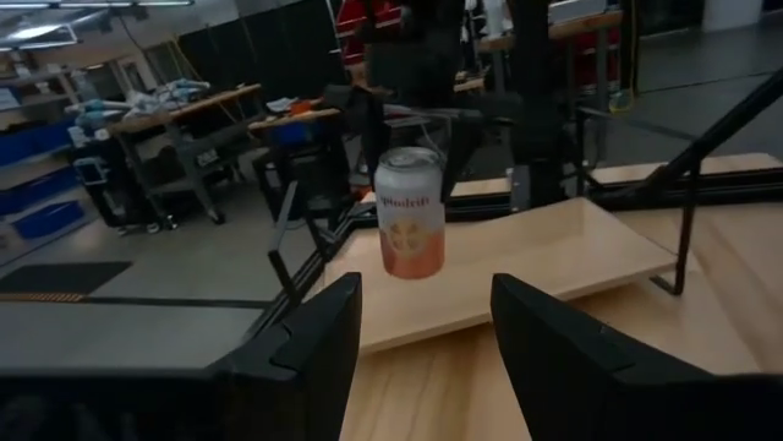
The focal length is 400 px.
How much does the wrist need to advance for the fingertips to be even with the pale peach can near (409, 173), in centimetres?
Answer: Something like 24.9 centimetres.
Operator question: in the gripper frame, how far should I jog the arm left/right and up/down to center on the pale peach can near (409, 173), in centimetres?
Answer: It's 0.2 centimetres right and 2.2 centimetres down in the gripper's frame.
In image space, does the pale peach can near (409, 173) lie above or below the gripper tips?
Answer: The pale peach can near (409, 173) appears above the gripper tips in the image.
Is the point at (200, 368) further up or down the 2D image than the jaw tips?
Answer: The point at (200, 368) is further down in the 2D image.
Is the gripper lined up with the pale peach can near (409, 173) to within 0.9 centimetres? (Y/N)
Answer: N
